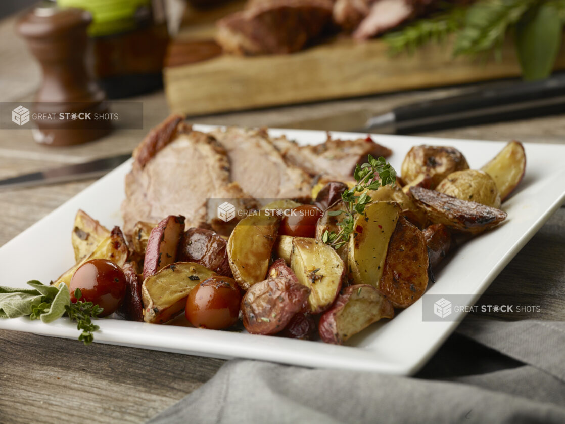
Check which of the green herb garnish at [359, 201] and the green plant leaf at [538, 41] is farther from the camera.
the green plant leaf
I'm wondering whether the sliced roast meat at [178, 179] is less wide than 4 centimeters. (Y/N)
N
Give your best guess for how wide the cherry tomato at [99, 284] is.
3.0 centimeters
